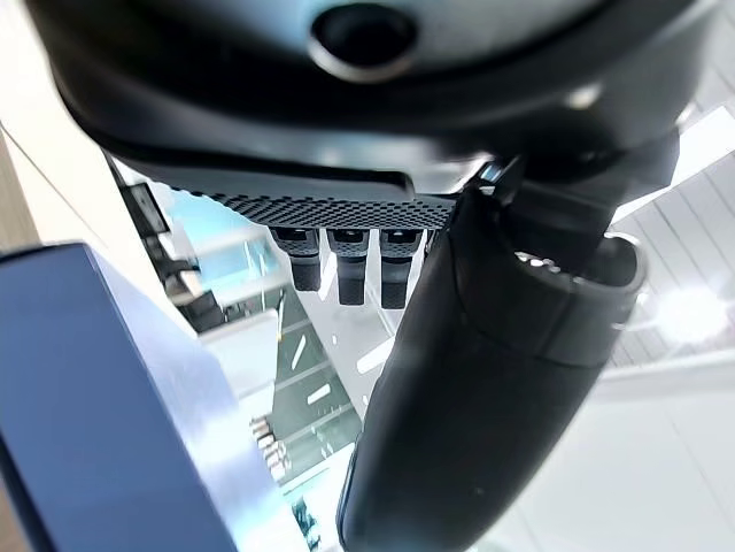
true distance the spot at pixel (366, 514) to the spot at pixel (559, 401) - 6 cm.
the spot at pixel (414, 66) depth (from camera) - 5 cm.
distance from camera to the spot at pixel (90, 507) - 9 cm.
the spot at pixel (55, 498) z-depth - 9 cm.
